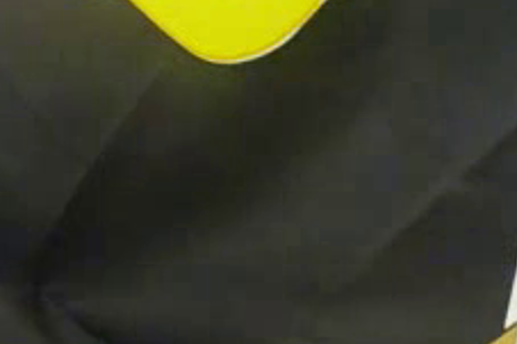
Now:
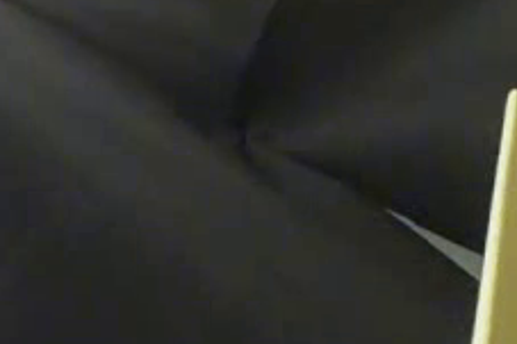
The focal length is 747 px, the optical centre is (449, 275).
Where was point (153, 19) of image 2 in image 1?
out of view
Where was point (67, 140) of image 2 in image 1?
out of view
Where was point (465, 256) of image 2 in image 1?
out of view
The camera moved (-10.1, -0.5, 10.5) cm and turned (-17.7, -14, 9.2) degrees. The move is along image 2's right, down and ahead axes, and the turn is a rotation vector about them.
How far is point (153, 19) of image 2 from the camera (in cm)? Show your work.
In image 1: out of view, so can't triangulate
Depth by eye ≈ 95.6 cm
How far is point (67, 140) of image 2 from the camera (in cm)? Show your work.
In image 1: out of view, so can't triangulate
Depth by eye ≈ 90.2 cm
